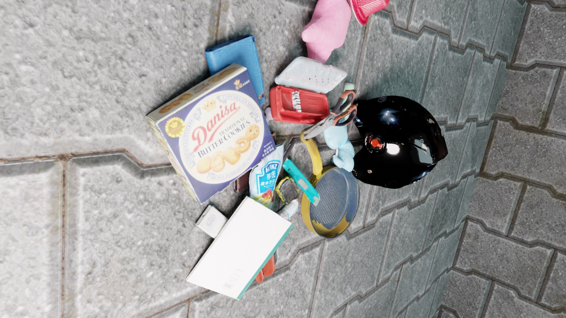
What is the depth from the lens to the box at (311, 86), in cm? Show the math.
Edges: (310, 58), (289, 123)
Actual size across the line of sight: about 14.9 cm
Size in pixels = sqrt((310 - 289)^2 + (123 - 58)^2) = 68 px
Focal length: about 410 px
Distance = focal length * actual size / size in pixels = 410 * 14.9 / 68 = 89.8 cm
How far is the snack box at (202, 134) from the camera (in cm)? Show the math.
Edges: (168, 159), (260, 105)
Actual size across the line of sight: about 18.6 cm
Size in pixels = sqrt((260 - 168)^2 + (159 - 105)^2) = 107 px
Distance = focal length * actual size / size in pixels = 410 * 18.6 / 107 = 71.3 cm
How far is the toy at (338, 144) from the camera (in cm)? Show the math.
Edges: (334, 126), (348, 171)
Actual size across the line of sight: about 11.9 cm
Size in pixels = sqrt((348 - 334)^2 + (171 - 126)^2) = 47 px
Distance = focal length * actual size / size in pixels = 410 * 11.9 / 47 = 103.8 cm
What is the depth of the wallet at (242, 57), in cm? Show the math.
Edges: (247, 34), (261, 105)
Actual size across the line of sight: about 13.1 cm
Size in pixels = sqrt((261 - 247)^2 + (105 - 34)^2) = 72 px
Distance = focal length * actual size / size in pixels = 410 * 13.1 / 72 = 74.6 cm
